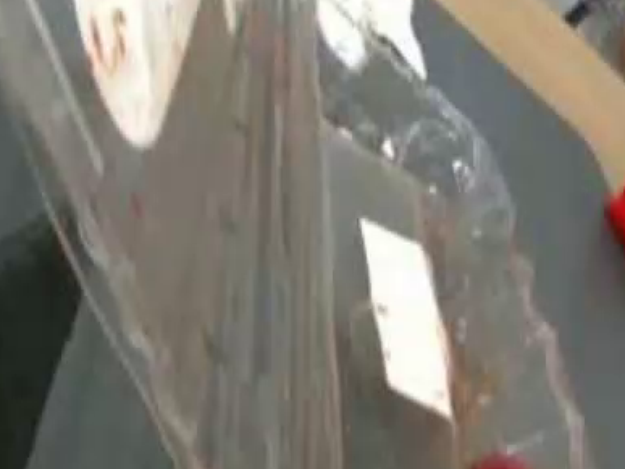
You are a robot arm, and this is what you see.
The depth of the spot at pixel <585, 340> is 35.9 centimetres.
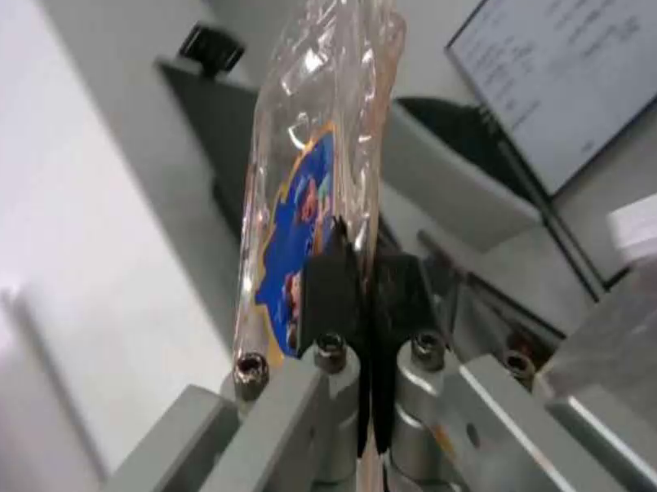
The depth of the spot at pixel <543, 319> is 279.8 centimetres.
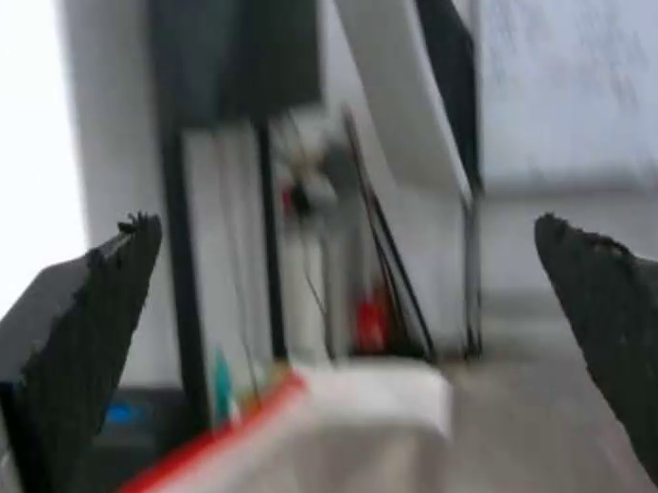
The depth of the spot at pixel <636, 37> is 245.8 centimetres.
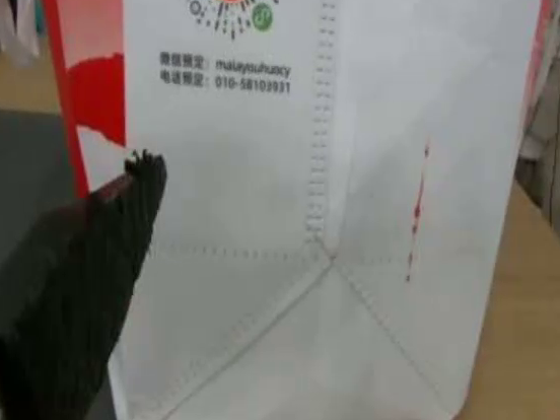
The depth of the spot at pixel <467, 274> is 26.1 centimetres.
